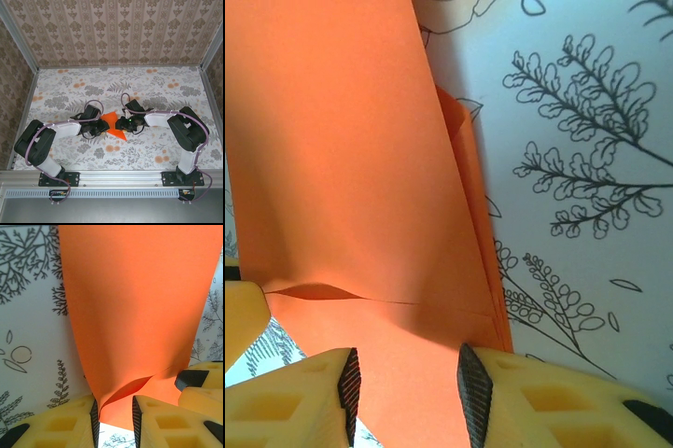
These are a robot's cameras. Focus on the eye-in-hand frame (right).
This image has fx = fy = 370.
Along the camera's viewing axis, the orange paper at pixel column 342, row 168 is 3.9 inches out.
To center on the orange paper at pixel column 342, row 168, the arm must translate left.
